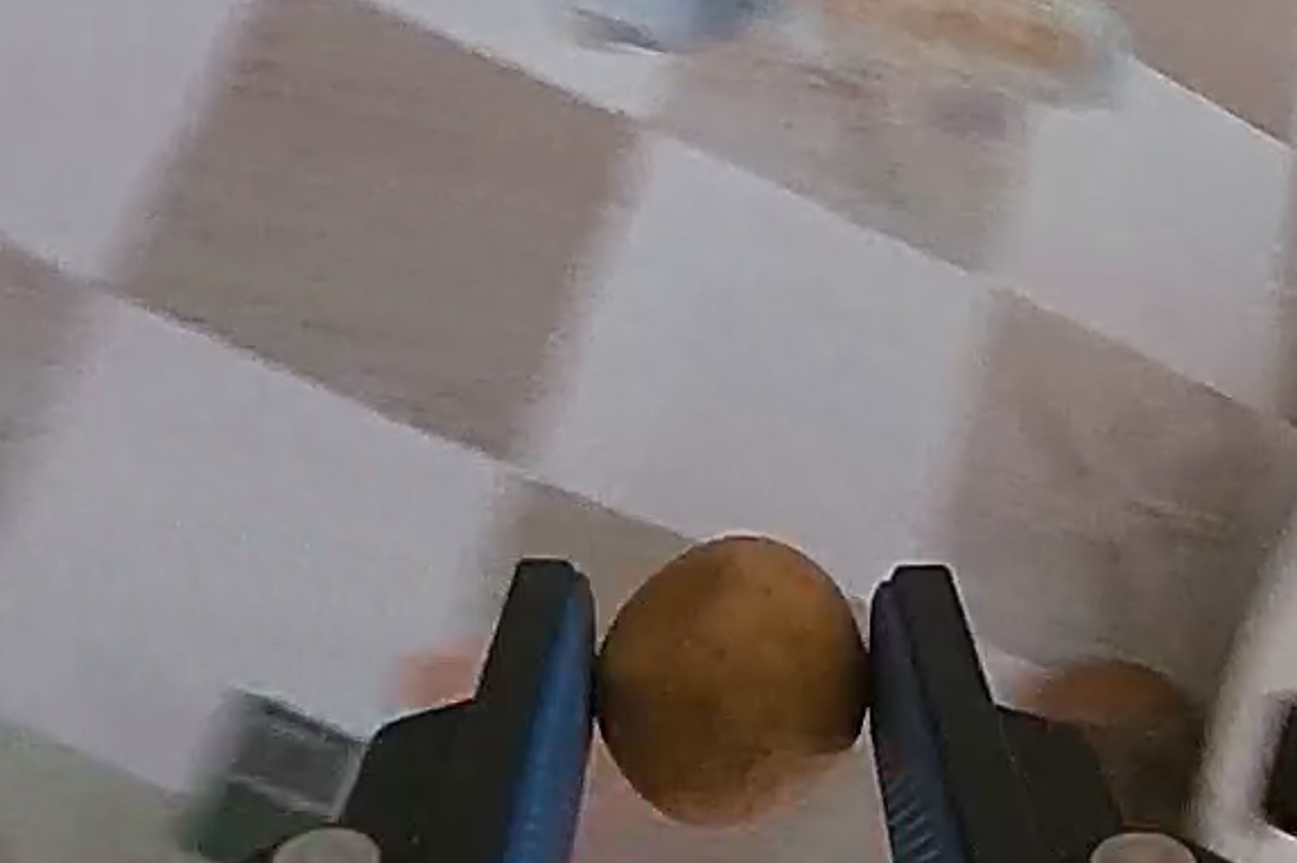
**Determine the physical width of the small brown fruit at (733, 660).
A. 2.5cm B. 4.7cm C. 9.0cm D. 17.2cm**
A

